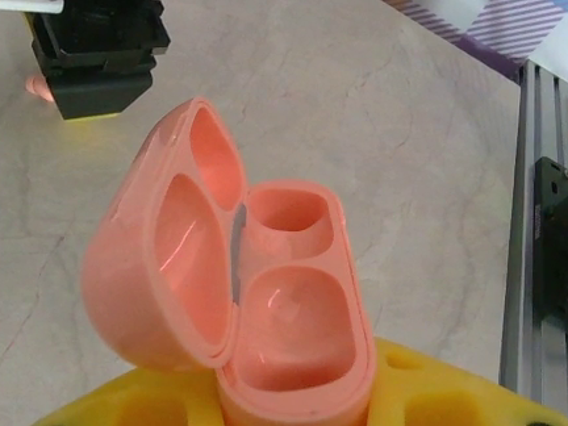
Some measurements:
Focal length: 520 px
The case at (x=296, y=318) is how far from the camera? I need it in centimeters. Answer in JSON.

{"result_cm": 7.8}

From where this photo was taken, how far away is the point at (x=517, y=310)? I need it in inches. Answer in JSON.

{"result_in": 15.5}

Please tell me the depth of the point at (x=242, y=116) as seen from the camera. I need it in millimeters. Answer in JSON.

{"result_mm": 399}

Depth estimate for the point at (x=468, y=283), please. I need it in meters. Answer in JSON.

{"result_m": 0.388}

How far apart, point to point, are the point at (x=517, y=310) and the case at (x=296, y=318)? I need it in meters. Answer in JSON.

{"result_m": 0.365}

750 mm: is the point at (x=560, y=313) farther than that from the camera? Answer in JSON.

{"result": false}

